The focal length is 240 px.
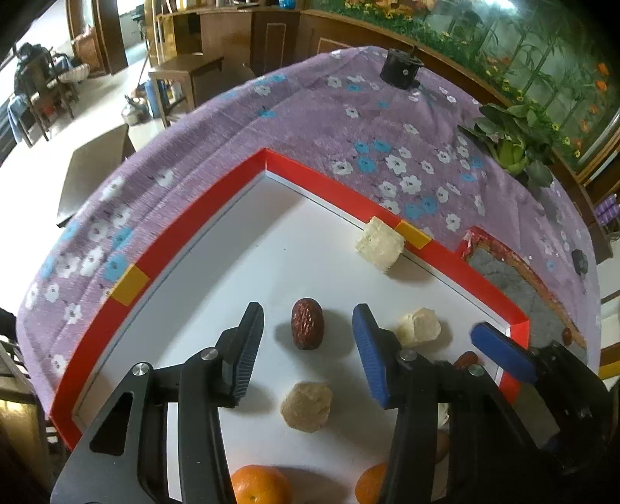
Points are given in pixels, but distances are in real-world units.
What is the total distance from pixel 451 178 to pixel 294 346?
9.57 inches

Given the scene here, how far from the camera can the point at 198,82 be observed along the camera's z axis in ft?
2.781

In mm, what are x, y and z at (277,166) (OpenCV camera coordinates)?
(-22, -66, 173)

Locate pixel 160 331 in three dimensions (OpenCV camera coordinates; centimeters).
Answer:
(-8.9, 4.8, 12.0)

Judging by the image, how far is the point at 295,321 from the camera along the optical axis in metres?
0.124

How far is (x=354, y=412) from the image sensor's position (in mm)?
114

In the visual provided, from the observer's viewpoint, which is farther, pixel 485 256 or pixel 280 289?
pixel 485 256

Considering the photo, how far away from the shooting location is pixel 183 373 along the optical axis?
0.064 metres

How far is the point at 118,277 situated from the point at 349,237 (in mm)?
172

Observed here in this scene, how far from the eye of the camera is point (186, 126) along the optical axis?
189 mm

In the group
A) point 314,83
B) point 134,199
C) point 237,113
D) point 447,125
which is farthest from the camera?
point 447,125

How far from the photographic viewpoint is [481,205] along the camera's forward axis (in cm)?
21.9

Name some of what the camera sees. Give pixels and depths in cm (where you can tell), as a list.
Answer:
- black cylinder (400, 70): 29.0 cm
- dark red date (307, 328): 12.0 cm
- leafy green vegetable (511, 143)

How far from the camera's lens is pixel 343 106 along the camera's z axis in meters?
0.253

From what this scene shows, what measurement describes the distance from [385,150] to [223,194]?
0.172 m

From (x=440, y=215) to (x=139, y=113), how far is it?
1911mm

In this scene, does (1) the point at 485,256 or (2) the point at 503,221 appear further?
(2) the point at 503,221

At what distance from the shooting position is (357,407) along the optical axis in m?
0.116
